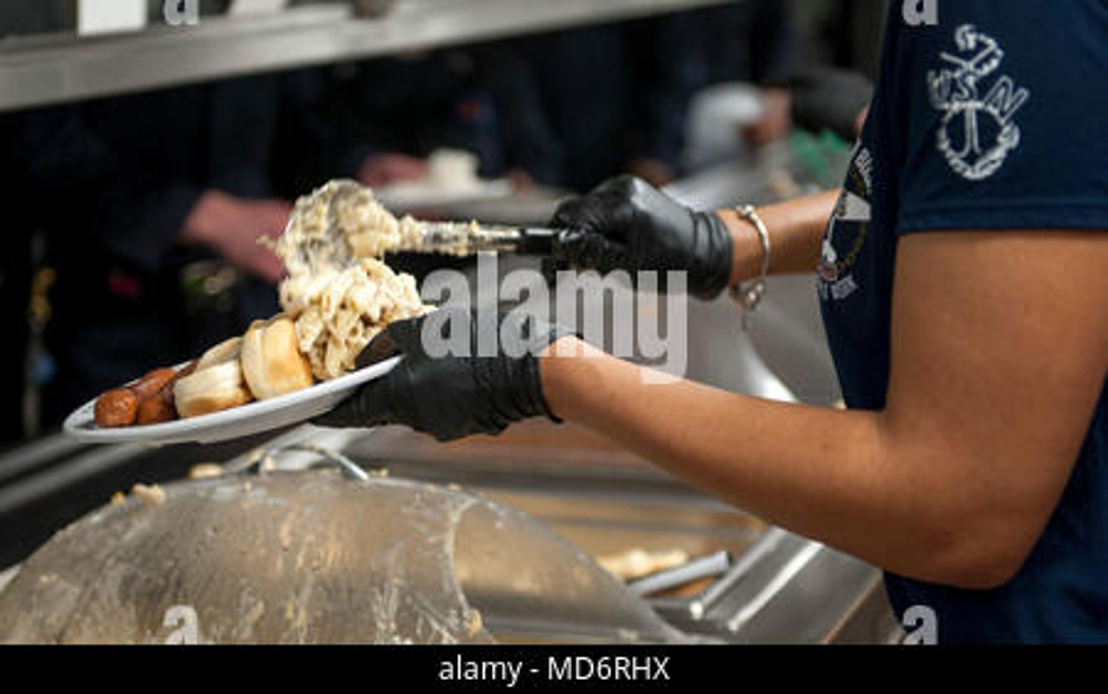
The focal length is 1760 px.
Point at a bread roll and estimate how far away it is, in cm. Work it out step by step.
Position in the image: (274, 360)
Endpoints: (264, 321), (281, 394)
Size in the image = √((281 − 264)² + (394 − 321)²) = 75 px
Physical size ≈ 5.2 cm
Distance = focal length × physical size ÷ size in the image = 1760 × 5.2 ÷ 75 = 122.0 cm
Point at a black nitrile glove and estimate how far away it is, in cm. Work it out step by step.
Position in the image: (454, 375)
Endpoints: (313, 422), (570, 333)
Size in the image = √((570 − 313)² + (422 − 333)²) = 272 px
Physical size ≈ 18.4 cm
Distance = focal length × physical size ÷ size in the image = 1760 × 18.4 ÷ 272 = 119.1 cm
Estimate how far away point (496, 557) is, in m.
1.350
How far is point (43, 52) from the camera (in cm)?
160.7
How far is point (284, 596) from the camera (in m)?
1.262
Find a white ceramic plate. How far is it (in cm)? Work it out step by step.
Position in the image: (230, 417)
Endpoints: (70, 434), (395, 365)
Size in the image = √((395 − 70)² + (434 − 365)²) = 332 px
Physical size ≈ 22.2 cm
Distance = focal length × physical size ÷ size in the image = 1760 × 22.2 ÷ 332 = 117.7 cm
